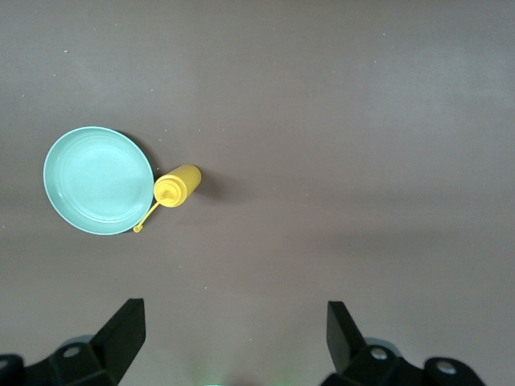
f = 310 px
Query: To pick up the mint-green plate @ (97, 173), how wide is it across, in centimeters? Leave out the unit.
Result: 19.6
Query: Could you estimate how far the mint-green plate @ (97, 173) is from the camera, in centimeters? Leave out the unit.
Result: 57.2
